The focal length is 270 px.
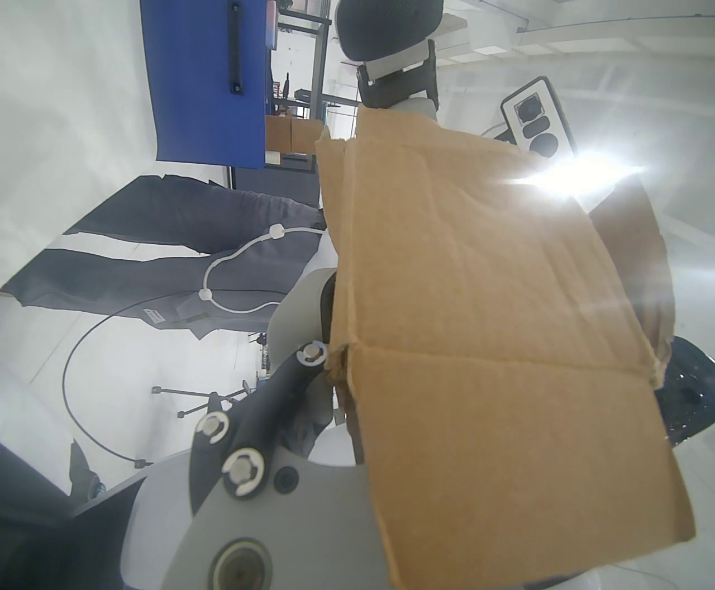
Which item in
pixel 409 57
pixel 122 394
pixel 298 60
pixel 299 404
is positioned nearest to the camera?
pixel 299 404

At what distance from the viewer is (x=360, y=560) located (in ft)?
0.163

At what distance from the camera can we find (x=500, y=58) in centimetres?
574.0

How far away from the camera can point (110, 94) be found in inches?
11.76

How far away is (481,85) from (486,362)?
27.311 feet

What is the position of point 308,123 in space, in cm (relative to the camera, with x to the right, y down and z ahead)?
(-10.2, -44.4, 68.1)

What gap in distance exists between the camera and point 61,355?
0.998m

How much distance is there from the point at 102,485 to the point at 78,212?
74.9 cm

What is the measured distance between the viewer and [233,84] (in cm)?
47.1

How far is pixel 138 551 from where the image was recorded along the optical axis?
10.93 inches

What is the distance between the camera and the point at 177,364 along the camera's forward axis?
223.3 centimetres

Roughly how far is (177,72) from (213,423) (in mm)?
602

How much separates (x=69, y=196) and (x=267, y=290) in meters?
0.426

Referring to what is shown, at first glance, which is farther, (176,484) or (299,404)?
(176,484)

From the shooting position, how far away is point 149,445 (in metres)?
1.662

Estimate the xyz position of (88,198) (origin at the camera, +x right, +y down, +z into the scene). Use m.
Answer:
(-0.284, -0.106, 0.275)

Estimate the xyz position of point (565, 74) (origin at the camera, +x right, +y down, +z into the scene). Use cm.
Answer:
(438.4, -445.1, 489.7)

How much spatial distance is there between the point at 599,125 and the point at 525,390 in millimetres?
7134

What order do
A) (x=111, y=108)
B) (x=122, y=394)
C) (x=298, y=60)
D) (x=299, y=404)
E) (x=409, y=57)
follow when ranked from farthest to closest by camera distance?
(x=298, y=60) → (x=122, y=394) → (x=111, y=108) → (x=409, y=57) → (x=299, y=404)

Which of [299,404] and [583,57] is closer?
[299,404]

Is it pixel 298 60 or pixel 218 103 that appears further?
pixel 298 60

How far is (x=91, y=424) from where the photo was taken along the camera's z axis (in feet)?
3.854

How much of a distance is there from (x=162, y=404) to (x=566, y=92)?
8.091 metres
